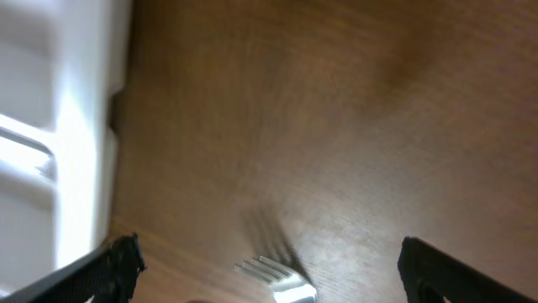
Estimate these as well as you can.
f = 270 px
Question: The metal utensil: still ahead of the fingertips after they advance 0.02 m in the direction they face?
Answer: Yes

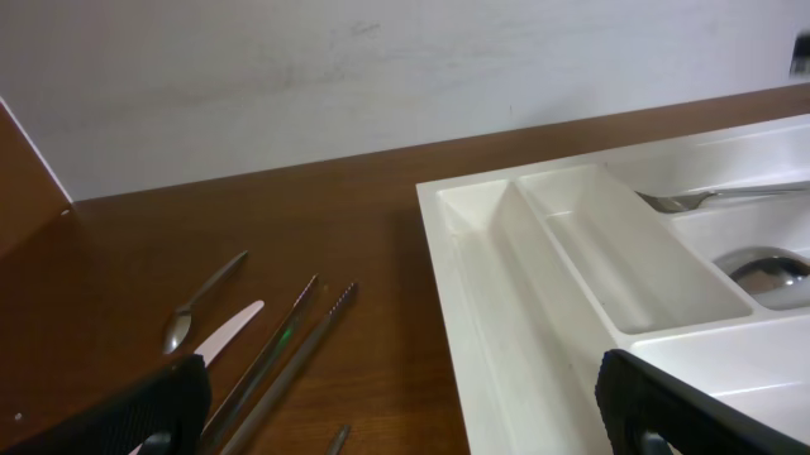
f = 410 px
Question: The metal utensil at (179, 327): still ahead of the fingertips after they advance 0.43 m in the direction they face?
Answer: No

